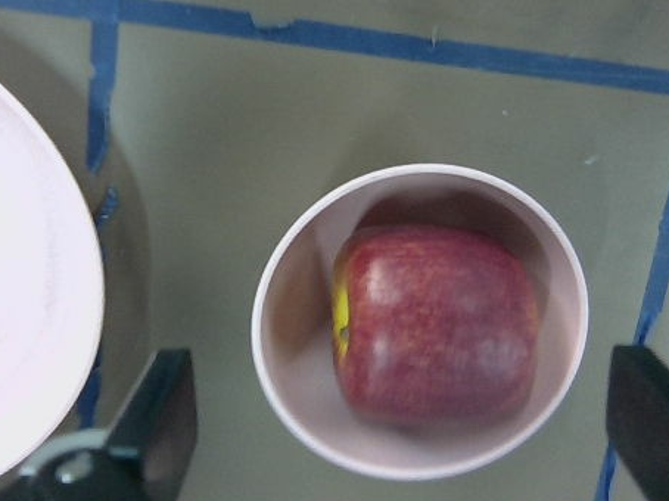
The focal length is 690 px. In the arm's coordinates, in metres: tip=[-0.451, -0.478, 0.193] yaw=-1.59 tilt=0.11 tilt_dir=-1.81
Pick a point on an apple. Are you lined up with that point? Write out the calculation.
Apple: pixel (433, 307)
Where the gripper would land: (365, 264)
Offset right in the image ≈ 0.022 m
Offset up in the image ≈ -0.013 m
Image right, in the arm's axes = (cos(yaw), sin(yaw)) = (cos(-1.59), sin(-1.59)) = (-0.019, -1.000)
Image up, in the arm's axes = (-sin(yaw), cos(yaw)) = (1.000, -0.019)
Move = offset right × image right + offset up × image up = 0.022 × (-0.019, -1.000) + (-0.013) × (1.000, -0.019) = (-0.013, -0.022) m
Target = tip + move = (-0.451, -0.478) + (-0.013, -0.022) = (-0.464, -0.500) m
Length of the move = √((-0.013)² + (-0.022)²) = 0.026 m
Lined up (within 0.02 m)? 0.026 ≥ 0.02, so no
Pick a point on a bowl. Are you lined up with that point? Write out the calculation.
Bowl: pixel (441, 193)
Where the gripper would land: (365, 264)
Offset right in the image ≈ 0.034 m
Offset up in the image ≈ 0.016 m
Image right, in the arm's axes = (cos(yaw), sin(yaw)) = (cos(-1.59), sin(-1.59)) = (-0.019, -1.000)
Image up, in the arm's axes = (-sin(yaw), cos(yaw)) = (1.000, -0.019)
Move = offset right × image right + offset up × image up = 0.034 × (-0.019, -1.000) + 0.016 × (1.000, -0.019) = (0.015, -0.034) m
Target = tip + move = (-0.451, -0.478) + (0.015, -0.034) = (-0.436, -0.512) m
Length of the move = √(0.015² + (-0.034)²) = 0.037 m
Lined up (within 0.02 m)? 0.037 ≥ 0.02, so no
